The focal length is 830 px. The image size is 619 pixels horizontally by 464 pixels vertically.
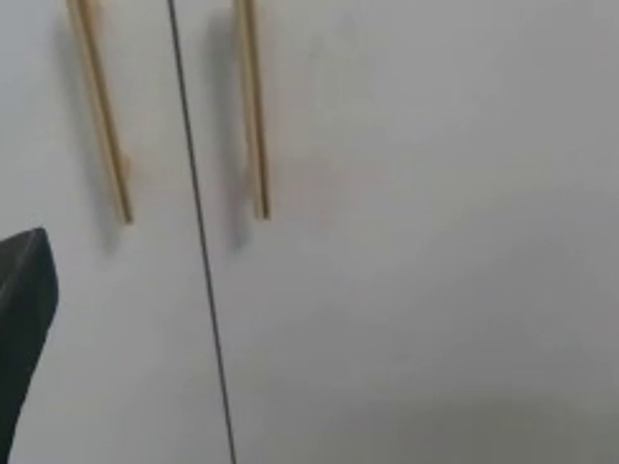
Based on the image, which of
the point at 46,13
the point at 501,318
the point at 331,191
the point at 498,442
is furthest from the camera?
the point at 498,442

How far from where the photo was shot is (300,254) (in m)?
0.531

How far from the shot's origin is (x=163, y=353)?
578 millimetres

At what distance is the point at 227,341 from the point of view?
0.575 m

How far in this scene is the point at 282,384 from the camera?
60.9 centimetres

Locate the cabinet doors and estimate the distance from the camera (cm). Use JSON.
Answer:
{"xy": [183, 206], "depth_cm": 50.0}

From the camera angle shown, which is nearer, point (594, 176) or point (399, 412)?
point (594, 176)

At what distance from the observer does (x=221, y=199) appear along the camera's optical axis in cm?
49.9

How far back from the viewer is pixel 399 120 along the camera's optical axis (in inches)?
18.71

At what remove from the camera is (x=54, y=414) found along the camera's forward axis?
1.991ft

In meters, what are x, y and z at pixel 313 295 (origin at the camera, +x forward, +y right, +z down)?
(0.555, 0.002, 0.043)

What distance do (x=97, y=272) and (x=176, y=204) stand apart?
7.4cm

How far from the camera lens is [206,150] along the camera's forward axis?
1.565ft

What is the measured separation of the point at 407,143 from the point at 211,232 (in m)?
0.130

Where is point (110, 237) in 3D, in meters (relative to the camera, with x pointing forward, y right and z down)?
(0.508, -0.122, 0.004)

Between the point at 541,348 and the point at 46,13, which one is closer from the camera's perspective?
the point at 46,13

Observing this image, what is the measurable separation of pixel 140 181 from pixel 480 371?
29.4 centimetres

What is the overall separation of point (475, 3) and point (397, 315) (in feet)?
0.735
